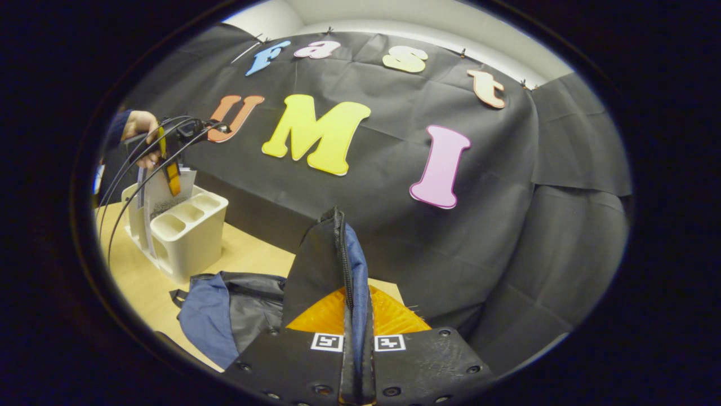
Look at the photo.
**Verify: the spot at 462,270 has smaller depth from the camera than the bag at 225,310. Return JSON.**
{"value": false}

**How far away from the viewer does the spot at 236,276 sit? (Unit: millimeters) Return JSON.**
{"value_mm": 332}

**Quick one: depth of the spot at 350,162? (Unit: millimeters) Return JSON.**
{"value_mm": 612}

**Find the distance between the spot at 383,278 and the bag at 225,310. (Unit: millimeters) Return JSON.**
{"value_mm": 560}

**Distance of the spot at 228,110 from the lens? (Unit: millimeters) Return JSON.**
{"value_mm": 575}

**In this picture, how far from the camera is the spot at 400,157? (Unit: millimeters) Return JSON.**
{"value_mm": 587}

